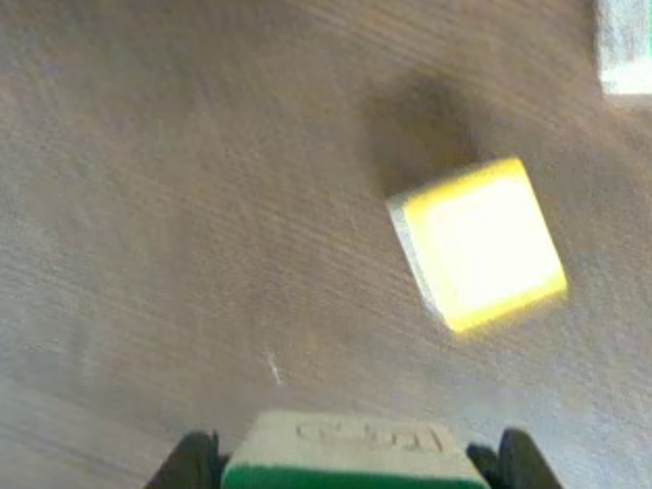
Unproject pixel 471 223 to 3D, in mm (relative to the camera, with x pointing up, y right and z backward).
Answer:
(5, 35, -164)

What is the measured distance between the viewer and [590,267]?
197 mm

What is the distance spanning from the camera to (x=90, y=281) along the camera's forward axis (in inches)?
7.36

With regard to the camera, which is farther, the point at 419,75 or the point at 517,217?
the point at 419,75

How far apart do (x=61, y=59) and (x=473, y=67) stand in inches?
4.47

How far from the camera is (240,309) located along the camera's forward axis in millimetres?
192

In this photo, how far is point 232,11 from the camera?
0.600 feet

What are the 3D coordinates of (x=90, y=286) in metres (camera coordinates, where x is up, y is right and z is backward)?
(-0.011, -0.065, -0.187)

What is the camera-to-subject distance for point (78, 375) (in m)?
0.188

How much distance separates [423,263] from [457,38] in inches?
2.62

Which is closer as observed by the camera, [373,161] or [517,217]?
[517,217]

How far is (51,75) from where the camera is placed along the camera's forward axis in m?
0.182

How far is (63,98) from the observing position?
0.598ft

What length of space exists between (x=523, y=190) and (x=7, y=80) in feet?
0.457

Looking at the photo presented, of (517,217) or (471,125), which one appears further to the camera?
(471,125)

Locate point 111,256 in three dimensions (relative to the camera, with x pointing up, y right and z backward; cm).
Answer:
(-0.3, -6.0, -18.7)

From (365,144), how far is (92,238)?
80 millimetres

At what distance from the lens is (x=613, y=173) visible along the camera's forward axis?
0.195m

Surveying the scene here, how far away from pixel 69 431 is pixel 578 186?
16.0 centimetres

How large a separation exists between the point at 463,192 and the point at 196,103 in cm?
7.7

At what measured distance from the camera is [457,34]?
0.610 feet
